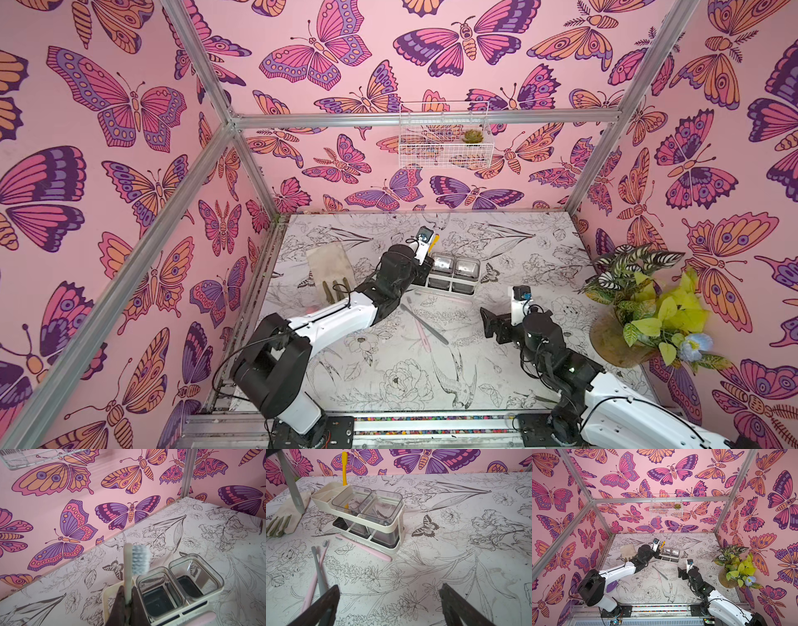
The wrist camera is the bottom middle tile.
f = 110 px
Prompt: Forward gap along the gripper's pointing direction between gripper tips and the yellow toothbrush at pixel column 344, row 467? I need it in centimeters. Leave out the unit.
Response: 21.8

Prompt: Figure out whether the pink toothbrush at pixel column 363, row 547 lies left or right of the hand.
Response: left

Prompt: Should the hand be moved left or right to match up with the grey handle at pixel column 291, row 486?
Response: left

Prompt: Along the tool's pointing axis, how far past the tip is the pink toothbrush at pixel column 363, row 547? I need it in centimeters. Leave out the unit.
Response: 16.7

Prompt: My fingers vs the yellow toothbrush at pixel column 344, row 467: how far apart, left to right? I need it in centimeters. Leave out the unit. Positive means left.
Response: 10.7

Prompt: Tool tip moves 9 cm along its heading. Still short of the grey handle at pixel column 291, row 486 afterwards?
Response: yes

